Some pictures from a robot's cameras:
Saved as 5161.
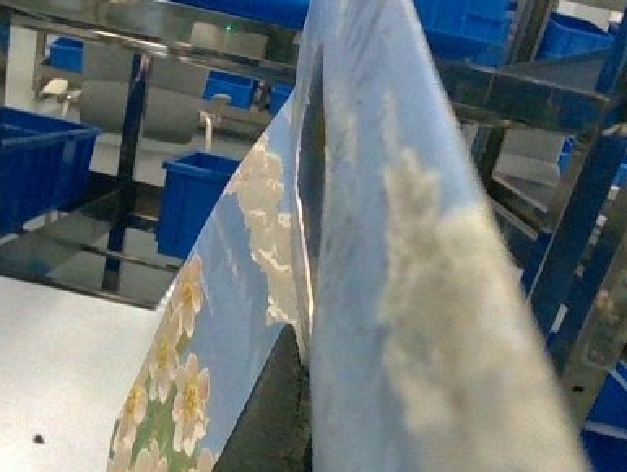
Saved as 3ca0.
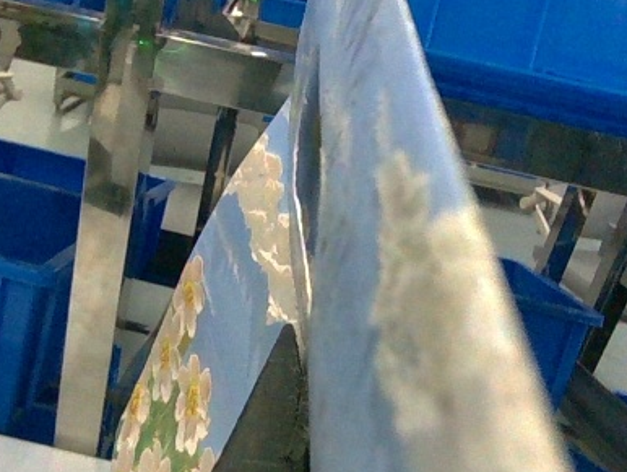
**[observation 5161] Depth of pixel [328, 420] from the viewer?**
~3.1 in

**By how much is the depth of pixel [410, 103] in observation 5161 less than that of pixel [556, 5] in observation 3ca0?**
12.7 in

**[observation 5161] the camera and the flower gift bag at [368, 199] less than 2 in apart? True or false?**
false

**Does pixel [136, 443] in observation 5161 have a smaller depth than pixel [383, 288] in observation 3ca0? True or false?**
false

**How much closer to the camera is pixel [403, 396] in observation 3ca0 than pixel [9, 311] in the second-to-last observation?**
24.4 in

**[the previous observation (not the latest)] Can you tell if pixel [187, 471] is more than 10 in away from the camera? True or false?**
false

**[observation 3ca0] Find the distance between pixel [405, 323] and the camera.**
~2.6 in

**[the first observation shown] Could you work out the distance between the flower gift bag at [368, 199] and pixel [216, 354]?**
~2.5 in

